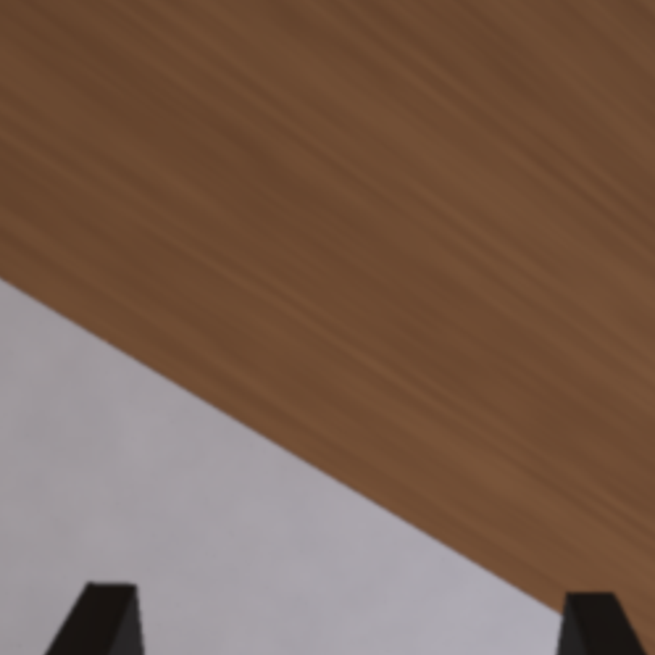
**Tell me the distance between the camera and the spot at pixel (156, 485). Measure in centimetres. Answer in a sentence.**
Relative to the camera, the spot at pixel (156, 485) sits at a depth of 130.5 cm.

**Please tell me the depth of the spot at pixel (593, 469) as seen from the camera. Measure in centimetres. Answer in a sentence.**
The estimated depth of the spot at pixel (593, 469) from the camera is 35.6 cm.

**What's the range from the camera to the spot at pixel (445, 587)? Measure in centimetres. Answer in a sentence.**
The distance from the camera to the spot at pixel (445, 587) is 135.5 cm.

**Check whether the distance from the camera to the spot at pixel (59, 222) exceeds 50 cm. (yes/no)**
No.

**The spot at pixel (551, 311) is how far from the camera? Measure in centimetres. Answer in a sentence.**
The z-distance from the camera to the spot at pixel (551, 311) is 33.2 cm.

